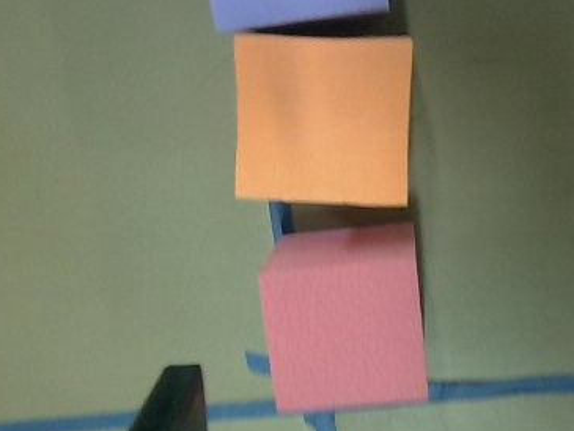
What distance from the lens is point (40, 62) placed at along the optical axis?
1.081ft

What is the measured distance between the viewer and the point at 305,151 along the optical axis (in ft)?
0.860

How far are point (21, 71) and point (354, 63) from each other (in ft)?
0.523

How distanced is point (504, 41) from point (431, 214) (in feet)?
0.264

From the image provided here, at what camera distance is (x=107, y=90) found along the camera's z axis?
329 mm

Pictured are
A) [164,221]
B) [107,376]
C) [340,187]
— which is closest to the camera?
[340,187]

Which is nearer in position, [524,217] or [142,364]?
[524,217]

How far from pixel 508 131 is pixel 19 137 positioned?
21.5cm

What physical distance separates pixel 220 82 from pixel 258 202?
5.5cm

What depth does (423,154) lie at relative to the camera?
1.032ft

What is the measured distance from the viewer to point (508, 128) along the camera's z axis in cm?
30.6

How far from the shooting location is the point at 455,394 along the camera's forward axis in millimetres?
343

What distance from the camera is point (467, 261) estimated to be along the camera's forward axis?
32.5 cm

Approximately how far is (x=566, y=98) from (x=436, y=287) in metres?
0.101

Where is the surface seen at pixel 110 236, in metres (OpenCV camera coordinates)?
(-0.079, 0.010, 0.347)

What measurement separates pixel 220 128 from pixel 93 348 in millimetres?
125

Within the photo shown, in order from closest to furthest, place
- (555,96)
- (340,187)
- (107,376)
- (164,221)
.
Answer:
(340,187) → (555,96) → (164,221) → (107,376)

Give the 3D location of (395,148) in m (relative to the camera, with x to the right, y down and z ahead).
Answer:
(0.038, -0.024, 0.257)

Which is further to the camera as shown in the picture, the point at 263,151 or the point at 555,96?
the point at 555,96

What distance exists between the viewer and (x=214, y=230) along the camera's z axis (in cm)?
33.8

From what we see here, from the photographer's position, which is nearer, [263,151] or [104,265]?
[263,151]

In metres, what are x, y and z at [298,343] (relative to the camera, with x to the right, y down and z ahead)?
(0.004, 0.049, 0.285)

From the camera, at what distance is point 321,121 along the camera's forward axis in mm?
259
